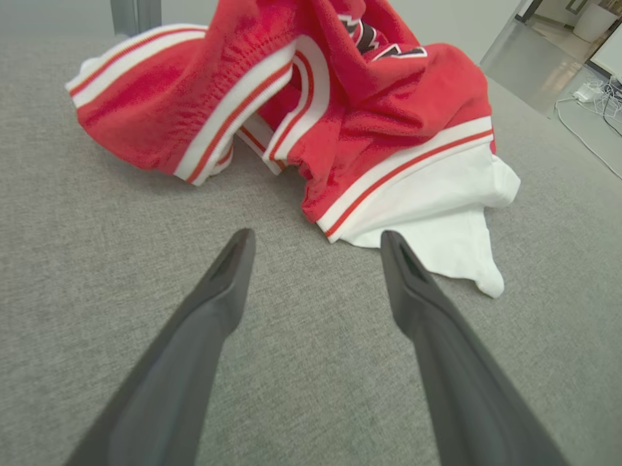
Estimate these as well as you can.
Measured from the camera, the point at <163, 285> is 140 millimetres away.
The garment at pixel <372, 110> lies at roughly 178 millimetres from the camera.
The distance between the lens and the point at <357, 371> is 147 millimetres.
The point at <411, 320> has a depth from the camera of 81 millimetres.
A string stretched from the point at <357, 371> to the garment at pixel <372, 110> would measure 138 millimetres.
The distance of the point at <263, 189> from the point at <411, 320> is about 131 millimetres.
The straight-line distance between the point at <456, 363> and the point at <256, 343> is 93 millimetres.
